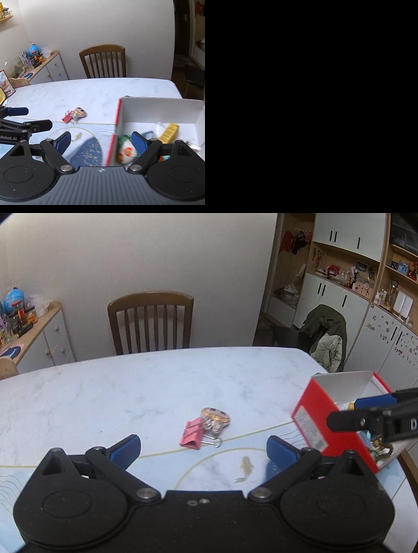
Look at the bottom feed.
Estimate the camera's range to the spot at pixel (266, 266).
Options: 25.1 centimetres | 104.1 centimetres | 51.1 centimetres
104.1 centimetres
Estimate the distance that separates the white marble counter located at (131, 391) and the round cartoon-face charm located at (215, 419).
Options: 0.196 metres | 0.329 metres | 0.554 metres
0.196 metres
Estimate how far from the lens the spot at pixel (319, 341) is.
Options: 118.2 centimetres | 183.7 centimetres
118.2 centimetres
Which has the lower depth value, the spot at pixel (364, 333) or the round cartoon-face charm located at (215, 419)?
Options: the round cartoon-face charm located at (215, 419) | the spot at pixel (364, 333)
the round cartoon-face charm located at (215, 419)
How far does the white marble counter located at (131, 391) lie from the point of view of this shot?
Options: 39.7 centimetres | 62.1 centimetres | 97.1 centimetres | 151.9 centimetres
39.7 centimetres
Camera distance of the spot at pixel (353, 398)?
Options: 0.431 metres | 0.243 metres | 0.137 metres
0.431 metres
